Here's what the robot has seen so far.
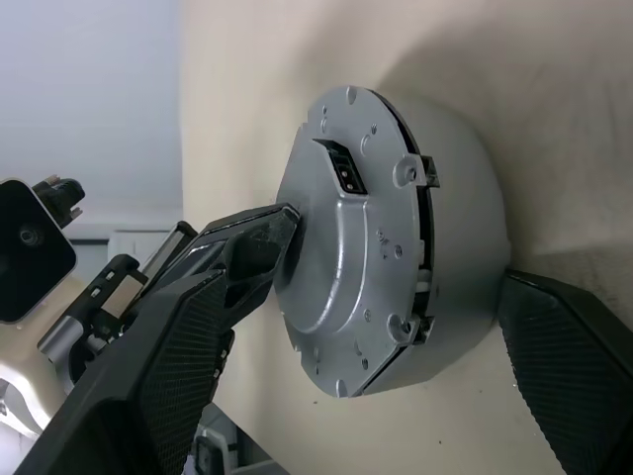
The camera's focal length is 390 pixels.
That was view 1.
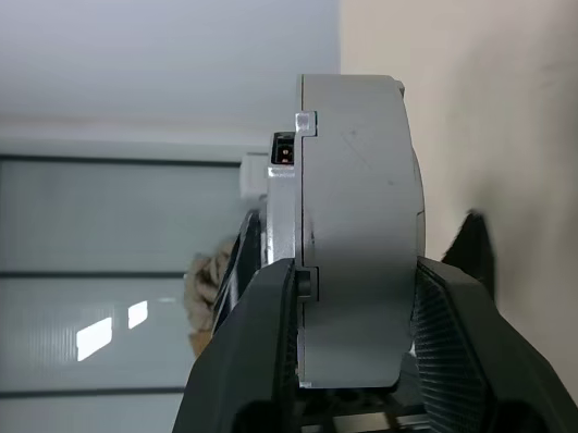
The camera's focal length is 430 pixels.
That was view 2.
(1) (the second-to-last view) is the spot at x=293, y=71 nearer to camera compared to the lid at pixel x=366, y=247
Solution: No
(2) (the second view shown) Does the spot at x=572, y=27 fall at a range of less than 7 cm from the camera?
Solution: No
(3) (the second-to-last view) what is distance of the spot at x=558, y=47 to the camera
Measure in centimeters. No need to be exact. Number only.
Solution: 9
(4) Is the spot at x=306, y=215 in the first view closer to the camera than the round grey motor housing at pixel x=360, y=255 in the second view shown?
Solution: No
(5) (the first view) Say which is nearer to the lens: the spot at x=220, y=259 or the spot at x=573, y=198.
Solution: spot at x=573, y=198
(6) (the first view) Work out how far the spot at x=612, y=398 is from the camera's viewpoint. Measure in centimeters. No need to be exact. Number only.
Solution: 6
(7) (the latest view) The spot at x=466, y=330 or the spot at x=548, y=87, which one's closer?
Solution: spot at x=466, y=330
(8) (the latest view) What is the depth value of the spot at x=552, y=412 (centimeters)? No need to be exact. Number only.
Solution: 6
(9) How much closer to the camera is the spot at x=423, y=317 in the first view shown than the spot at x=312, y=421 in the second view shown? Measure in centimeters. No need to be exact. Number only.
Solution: 5
